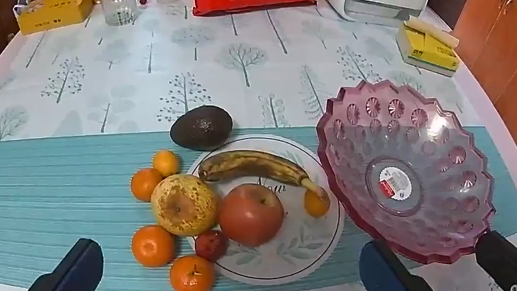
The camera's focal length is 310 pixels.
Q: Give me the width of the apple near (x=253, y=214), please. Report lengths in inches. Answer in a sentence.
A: The real-world width of the apple near (x=253, y=214) is close to 2.6 inches.
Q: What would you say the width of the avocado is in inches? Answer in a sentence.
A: The real width of the avocado is roughly 3.1 inches.
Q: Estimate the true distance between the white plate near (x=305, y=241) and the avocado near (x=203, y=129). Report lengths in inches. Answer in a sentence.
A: A string stretched from the white plate near (x=305, y=241) to the avocado near (x=203, y=129) would measure 7.2 inches.
